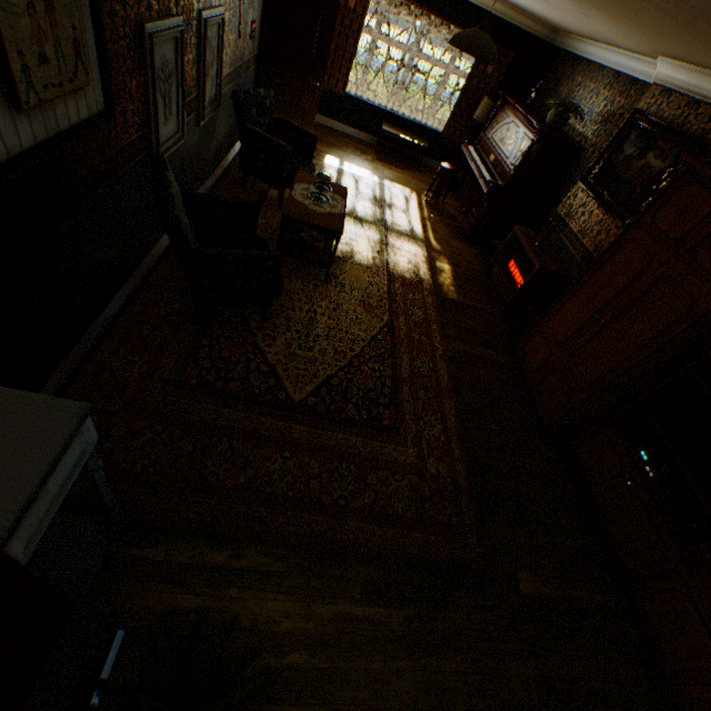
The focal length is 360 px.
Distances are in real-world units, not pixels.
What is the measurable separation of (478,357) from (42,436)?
4.31 metres

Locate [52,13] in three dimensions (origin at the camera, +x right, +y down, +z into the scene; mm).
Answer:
(-1397, -1577, 1641)

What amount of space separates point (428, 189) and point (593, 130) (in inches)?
114

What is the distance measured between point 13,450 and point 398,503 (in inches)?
95.8

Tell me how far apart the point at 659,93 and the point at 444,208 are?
3.79 metres

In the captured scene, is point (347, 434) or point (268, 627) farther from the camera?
point (347, 434)

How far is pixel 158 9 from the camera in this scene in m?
2.69

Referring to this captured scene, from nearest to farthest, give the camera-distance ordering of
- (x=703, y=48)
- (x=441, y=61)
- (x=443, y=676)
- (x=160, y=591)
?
1. (x=160, y=591)
2. (x=443, y=676)
3. (x=703, y=48)
4. (x=441, y=61)

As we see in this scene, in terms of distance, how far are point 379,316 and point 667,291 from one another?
2756 mm

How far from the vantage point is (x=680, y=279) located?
2996 mm

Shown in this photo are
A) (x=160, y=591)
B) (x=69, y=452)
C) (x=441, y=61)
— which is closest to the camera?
(x=69, y=452)

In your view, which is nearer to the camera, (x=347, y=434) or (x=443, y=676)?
(x=443, y=676)

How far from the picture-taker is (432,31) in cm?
5919

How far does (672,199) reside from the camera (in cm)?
323

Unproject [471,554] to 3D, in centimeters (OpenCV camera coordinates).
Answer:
(92, 158, 282)

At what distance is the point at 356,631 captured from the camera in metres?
2.27

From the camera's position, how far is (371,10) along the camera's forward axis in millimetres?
58969

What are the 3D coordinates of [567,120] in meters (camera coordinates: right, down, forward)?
(3.45, -3.83, 5.80)

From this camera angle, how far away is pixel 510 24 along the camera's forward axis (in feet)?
23.9

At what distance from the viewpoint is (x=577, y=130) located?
6.14 metres

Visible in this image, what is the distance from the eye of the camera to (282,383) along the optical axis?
10.8 ft

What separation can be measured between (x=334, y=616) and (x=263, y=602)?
1.53ft

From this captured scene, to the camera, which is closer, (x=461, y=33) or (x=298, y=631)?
(x=298, y=631)
